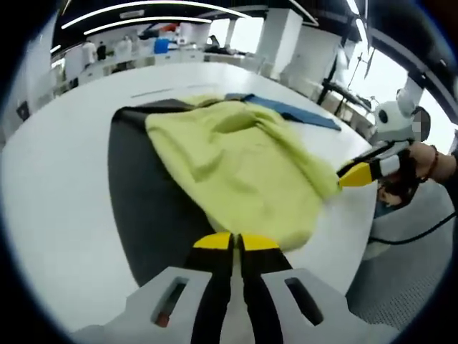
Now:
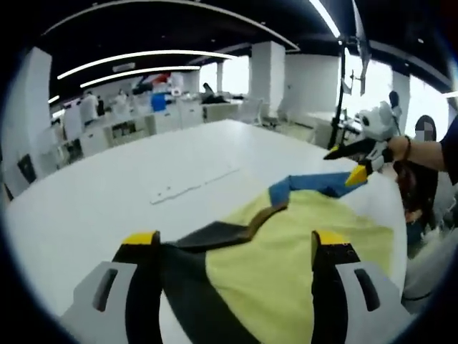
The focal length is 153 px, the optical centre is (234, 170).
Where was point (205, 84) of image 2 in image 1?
[212, 36]
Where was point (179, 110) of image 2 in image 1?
[181, 55]
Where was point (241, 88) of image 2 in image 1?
[249, 48]
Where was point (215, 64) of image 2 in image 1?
[227, 20]
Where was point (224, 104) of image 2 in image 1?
[227, 55]
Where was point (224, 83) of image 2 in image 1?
[233, 40]
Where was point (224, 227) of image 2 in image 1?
[176, 101]
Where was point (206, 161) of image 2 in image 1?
[186, 78]
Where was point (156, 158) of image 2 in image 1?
[145, 76]
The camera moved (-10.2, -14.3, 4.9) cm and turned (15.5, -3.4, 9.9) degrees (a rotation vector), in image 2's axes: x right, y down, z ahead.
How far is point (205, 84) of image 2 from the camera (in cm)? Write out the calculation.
Match in image 1: (212, 36)
Lens distortion: too large to triangulate
Depth by eye ≈ 320.8 cm
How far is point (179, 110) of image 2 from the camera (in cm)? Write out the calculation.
Match in image 1: (181, 55)
Lens distortion: too large to triangulate
Depth by eye ≈ 205.6 cm
